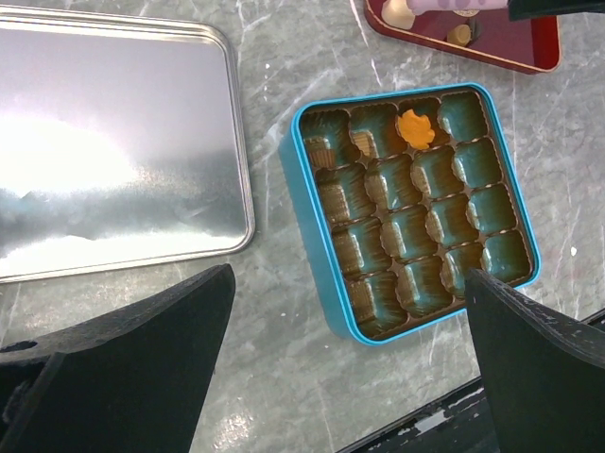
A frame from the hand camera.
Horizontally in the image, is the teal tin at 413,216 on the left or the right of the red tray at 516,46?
Left.
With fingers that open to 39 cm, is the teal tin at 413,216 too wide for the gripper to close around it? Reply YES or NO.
NO.
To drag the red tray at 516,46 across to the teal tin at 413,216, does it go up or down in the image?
Down.
